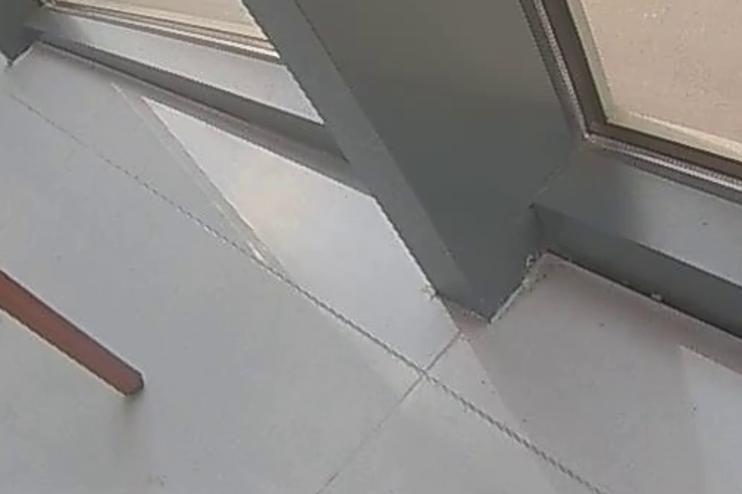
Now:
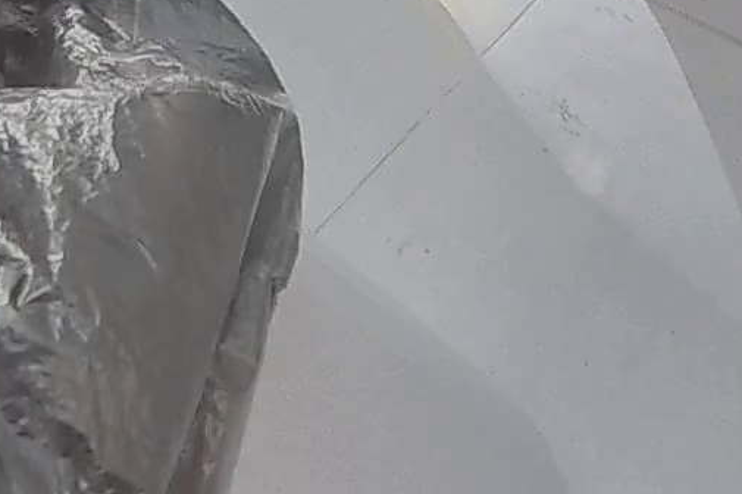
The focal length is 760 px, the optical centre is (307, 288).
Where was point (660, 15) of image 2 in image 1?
[495, 431]
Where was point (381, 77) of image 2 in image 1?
[275, 456]
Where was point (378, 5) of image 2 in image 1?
[267, 384]
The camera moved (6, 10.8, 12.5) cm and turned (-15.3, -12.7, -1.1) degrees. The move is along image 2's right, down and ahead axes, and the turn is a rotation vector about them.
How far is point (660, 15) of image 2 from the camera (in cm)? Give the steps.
In image 1: (495, 431)
Lens distortion: too large to triangulate
Depth by eye ≈ 35.3 cm
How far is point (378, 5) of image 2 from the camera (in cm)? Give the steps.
In image 1: (267, 384)
Lens distortion: too large to triangulate
Depth by eye ≈ 51.2 cm
